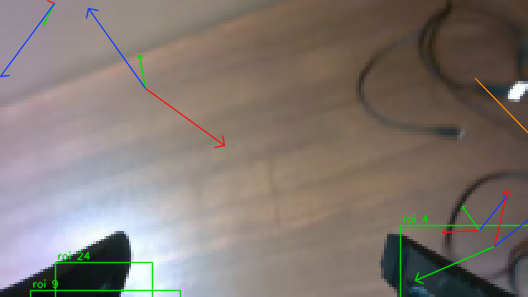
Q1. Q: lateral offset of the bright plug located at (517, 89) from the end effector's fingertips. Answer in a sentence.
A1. Seen from the wrist camera, the bright plug located at (517, 89) is offset from the fingertips by 33.3 cm right.

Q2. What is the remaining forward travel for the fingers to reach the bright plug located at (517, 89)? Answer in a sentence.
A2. In the gripper's forward direction, the gap from the tips to the bright plug located at (517, 89) measures 27.8 cm.

